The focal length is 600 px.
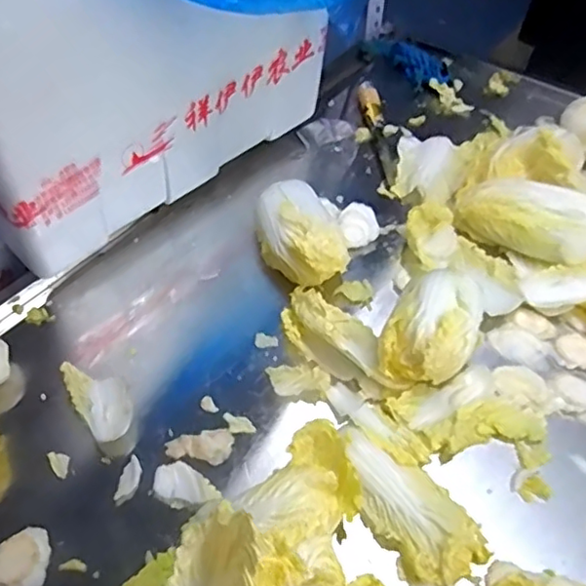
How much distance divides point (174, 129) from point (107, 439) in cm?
32.3

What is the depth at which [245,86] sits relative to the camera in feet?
2.207

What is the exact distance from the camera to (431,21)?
7.919ft

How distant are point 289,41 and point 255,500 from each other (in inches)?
19.27

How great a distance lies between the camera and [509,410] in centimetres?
58.7

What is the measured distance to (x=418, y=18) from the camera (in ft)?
7.834

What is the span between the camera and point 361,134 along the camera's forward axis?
33.14 inches

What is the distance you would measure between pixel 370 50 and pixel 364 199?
334 mm

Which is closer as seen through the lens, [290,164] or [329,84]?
[290,164]

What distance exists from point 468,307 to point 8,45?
0.456 meters

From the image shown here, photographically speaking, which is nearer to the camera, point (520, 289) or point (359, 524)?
point (359, 524)

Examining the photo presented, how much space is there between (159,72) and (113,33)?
6.7 cm

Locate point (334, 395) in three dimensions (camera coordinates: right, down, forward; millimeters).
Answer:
(37, 99, 589)

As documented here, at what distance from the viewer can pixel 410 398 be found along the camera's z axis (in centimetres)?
58.4

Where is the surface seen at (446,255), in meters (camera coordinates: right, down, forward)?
(0.167, -0.040, 0.716)

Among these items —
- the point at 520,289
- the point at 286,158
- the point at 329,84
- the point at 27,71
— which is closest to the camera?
the point at 27,71

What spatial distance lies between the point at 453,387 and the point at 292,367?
153mm

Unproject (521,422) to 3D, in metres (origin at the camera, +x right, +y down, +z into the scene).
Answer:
(0.201, 0.118, 0.583)

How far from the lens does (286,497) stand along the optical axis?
1.518 feet

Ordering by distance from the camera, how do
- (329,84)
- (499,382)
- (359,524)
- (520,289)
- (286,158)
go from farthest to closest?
(329,84), (286,158), (520,289), (499,382), (359,524)

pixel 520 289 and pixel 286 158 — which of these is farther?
pixel 286 158

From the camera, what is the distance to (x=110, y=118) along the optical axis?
1.832 ft

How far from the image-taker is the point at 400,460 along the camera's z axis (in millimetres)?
544
